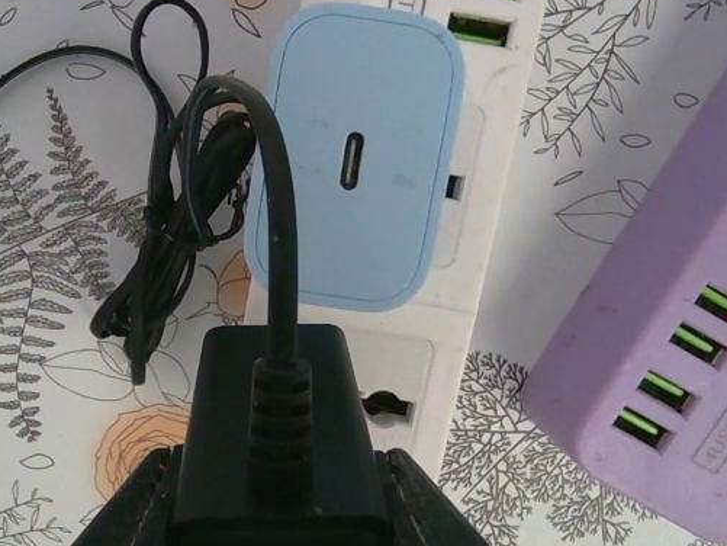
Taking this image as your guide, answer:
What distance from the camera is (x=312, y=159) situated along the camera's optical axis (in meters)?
0.09

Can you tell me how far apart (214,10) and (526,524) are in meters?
0.16

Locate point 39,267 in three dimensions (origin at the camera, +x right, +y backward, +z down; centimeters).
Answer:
(-8.5, -15.5, -0.1)

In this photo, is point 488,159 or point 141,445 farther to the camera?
point 141,445

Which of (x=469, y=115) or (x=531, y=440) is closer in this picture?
(x=469, y=115)

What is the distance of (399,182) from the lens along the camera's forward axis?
91 mm

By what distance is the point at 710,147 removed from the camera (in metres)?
0.16

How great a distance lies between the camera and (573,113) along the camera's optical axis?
16.6 cm

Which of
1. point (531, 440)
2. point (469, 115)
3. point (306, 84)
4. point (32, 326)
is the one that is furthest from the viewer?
point (531, 440)

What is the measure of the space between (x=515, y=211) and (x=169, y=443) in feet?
0.36

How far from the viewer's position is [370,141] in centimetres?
8.9

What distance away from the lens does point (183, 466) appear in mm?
76

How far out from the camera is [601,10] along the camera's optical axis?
0.535 ft

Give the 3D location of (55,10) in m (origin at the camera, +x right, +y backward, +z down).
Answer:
(-0.077, -0.145, -0.066)

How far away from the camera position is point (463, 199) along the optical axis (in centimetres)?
13.5

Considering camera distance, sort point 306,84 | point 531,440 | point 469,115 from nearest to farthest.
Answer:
point 306,84
point 469,115
point 531,440

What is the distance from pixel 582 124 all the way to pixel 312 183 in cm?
10.2

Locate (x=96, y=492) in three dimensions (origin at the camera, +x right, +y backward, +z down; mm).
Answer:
(-74, -166, 61)

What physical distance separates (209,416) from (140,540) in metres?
0.03

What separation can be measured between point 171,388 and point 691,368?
123 mm

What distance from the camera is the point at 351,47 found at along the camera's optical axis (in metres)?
0.09

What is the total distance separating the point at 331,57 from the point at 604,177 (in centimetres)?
10.6

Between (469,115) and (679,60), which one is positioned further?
(679,60)
